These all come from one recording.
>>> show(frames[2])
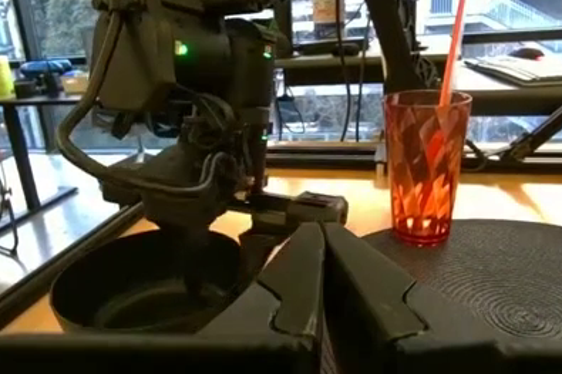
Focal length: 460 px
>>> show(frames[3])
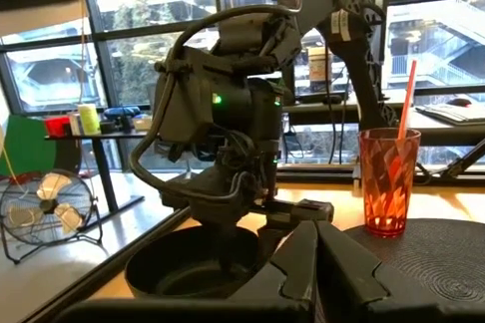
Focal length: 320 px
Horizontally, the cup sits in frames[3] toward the right.
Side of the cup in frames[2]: right.
